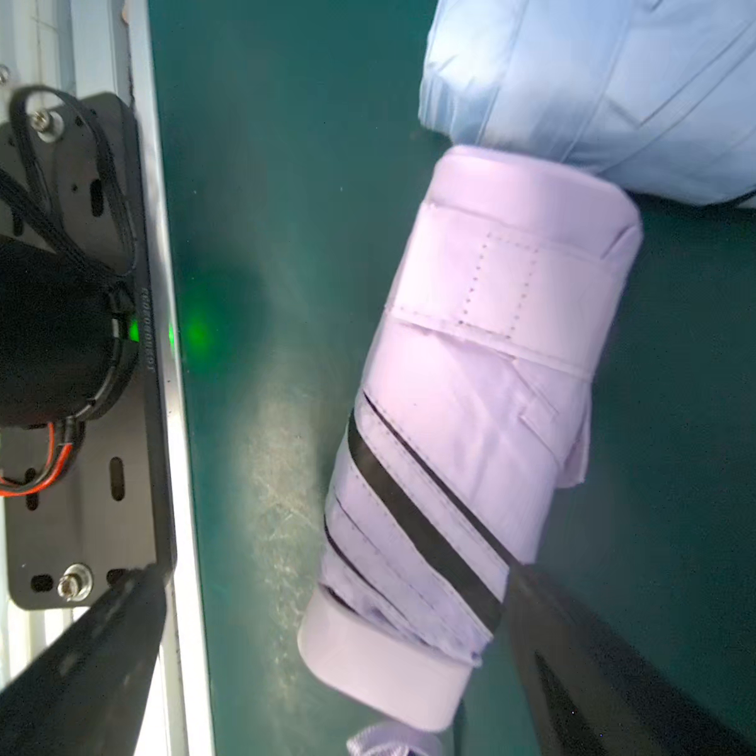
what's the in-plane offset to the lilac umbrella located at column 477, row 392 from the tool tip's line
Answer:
40 mm to the right and 30 mm up, then it's aligned.
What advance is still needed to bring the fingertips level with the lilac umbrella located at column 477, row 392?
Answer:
38 mm forward.
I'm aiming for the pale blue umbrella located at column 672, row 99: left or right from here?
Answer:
Should be right.
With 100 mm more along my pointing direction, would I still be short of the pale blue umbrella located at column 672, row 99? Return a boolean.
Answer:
False
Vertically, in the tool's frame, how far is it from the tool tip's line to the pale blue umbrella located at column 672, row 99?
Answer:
Shift 96 mm up to line up.
